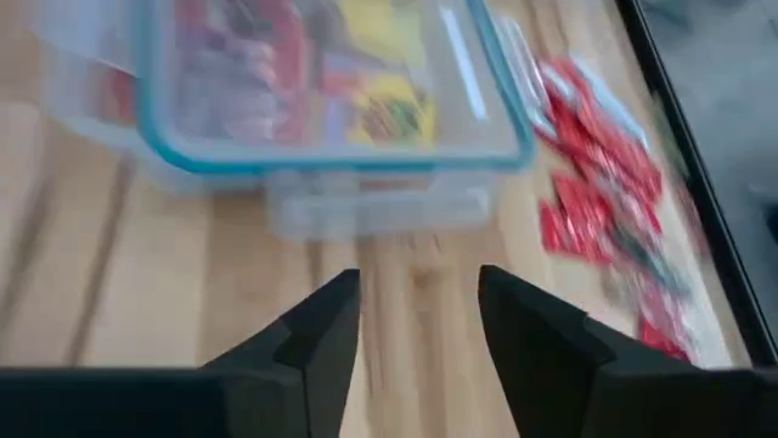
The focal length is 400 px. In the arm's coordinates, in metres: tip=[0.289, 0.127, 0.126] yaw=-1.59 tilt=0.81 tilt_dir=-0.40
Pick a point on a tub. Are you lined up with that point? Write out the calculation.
Tub: pixel (328, 110)
Where the gripper would land, going straight down: (316, 333)
Error right in the picture ≈ -0.002 m
Error up in the picture ≈ 0.164 m
Picture right, in the arm's axes = (cos(yaw), sin(yaw)) = (cos(-1.59), sin(-1.59)) = (-0.019, -1.000)
Picture up, in the arm's axes = (-sin(yaw), cos(yaw)) = (1.000, -0.019)
Move = error right · picture right + error up · picture up = -0.002 · (-0.019, -1.000) + 0.164 · (1.000, -0.019) = (0.164, -0.001) m
New position = tip + move = (0.289, 0.127) + (0.164, -0.001) = (0.453, 0.126) m
Length of the move = √(0.164² + (-0.001)²) = 0.164 m
Lined up (within 0.02 m)? 0.164 ≥ 0.02, so no
